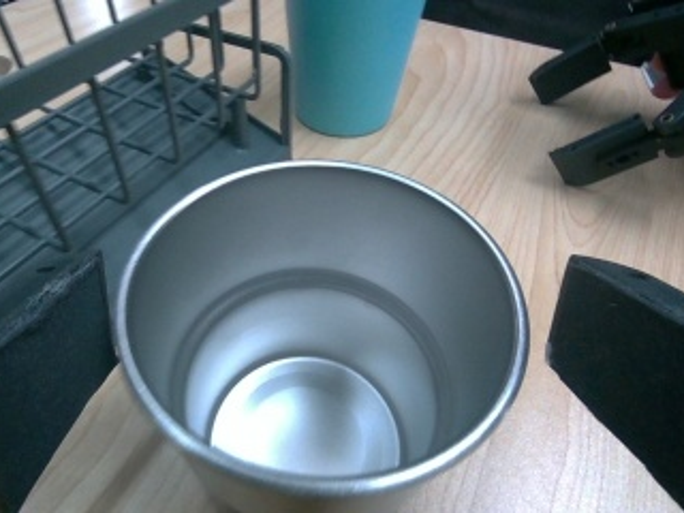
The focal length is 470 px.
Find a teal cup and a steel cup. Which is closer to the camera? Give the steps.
Teal cup: at (351, 58), depth ≈ 23.1 cm
Steel cup: at (315, 321), depth ≈ 14.8 cm
Depths: 14.8 < 23.1
Answer: steel cup
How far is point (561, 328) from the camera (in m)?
0.087
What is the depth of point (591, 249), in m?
0.211
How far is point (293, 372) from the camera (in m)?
0.155
